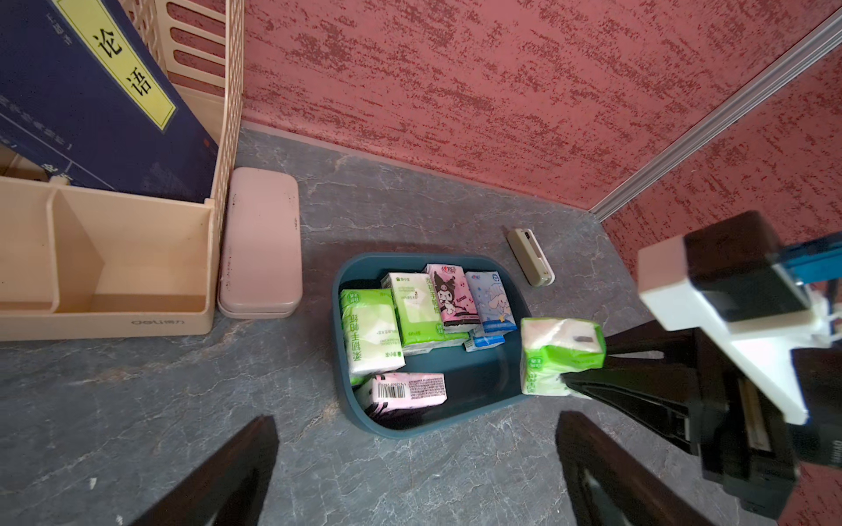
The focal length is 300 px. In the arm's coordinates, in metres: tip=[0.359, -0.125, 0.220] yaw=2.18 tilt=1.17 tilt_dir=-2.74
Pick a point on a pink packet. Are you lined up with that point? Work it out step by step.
Pink packet: pixel (460, 318)
Spot straight below the gripper: (304, 473)
Offset right in the image ≈ 0.126 m
Offset up in the image ≈ 0.134 m
Image right, in the arm's axes = (cos(yaw), sin(yaw)) = (cos(2.18), sin(2.18)) = (-0.572, 0.820)
Image up, in the arm's axes = (-sin(yaw), cos(yaw)) = (-0.820, -0.572)
Move = offset right * image right + offset up * image up = 0.126 * (-0.572, 0.820) + 0.134 * (-0.820, -0.572) = (-0.182, 0.027) m
Goal = tip + move = (0.359, -0.125) + (-0.182, 0.027) = (0.177, -0.098) m
Distance to move = sqrt((-0.182)^2 + 0.027^2) = 0.184 m
Lined up (within 0.02 m)? 0.184 >= 0.02, so no
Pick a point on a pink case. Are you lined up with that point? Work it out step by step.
Pink case: pixel (261, 287)
Spot straight below the gripper: (304, 473)
Offset right in the image ≈ -0.074 m
Offset up in the image ≈ 0.131 m
Image right, in the arm's axes = (cos(yaw), sin(yaw)) = (cos(2.18), sin(2.18)) = (-0.572, 0.820)
Image up, in the arm's axes = (-sin(yaw), cos(yaw)) = (-0.820, -0.572)
Move = offset right * image right + offset up * image up = -0.074 * (-0.572, 0.820) + 0.131 * (-0.820, -0.572) = (-0.065, -0.136) m
Goal = tip + move = (0.359, -0.125) + (-0.065, -0.136) = (0.294, -0.261) m
Distance to move = sqrt((-0.065)^2 + (-0.136)^2) = 0.151 m
Lined up (within 0.02 m)? 0.151 >= 0.02, so no
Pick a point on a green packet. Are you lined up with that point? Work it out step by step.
Green packet: pixel (562, 342)
Spot straight below the gripper: (304, 473)
Offset right in the image ≈ 0.123 m
Offset up in the image ≈ 0.062 m
Image right, in the arm's axes = (cos(yaw), sin(yaw)) = (cos(2.18), sin(2.18)) = (-0.572, 0.820)
Image up, in the arm's axes = (-sin(yaw), cos(yaw)) = (-0.820, -0.572)
Move = offset right * image right + offset up * image up = 0.123 * (-0.572, 0.820) + 0.062 * (-0.820, -0.572) = (-0.121, 0.065) m
Goal = tip + move = (0.359, -0.125) + (-0.121, 0.065) = (0.238, -0.060) m
Distance to move = sqrt((-0.121)^2 + 0.065^2) = 0.137 m
Lined up (within 0.02 m)? 0.137 >= 0.02, so no
